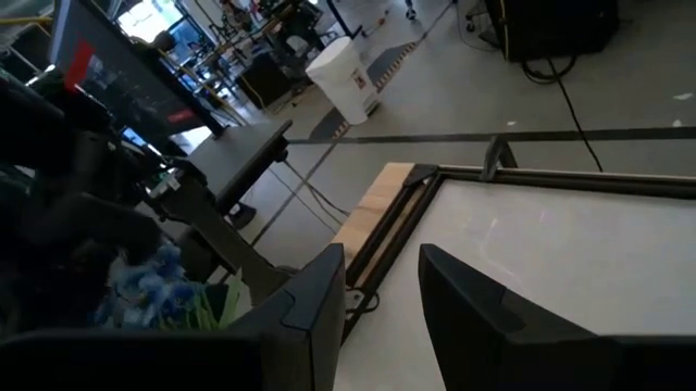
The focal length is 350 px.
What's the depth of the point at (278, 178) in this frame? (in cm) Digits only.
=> 322.5
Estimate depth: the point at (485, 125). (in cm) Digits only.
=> 213.7
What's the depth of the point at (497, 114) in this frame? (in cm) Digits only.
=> 215.0
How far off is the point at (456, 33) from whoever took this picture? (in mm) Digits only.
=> 3257
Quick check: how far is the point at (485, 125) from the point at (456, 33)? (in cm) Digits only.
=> 157.1
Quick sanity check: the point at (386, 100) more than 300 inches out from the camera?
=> No.
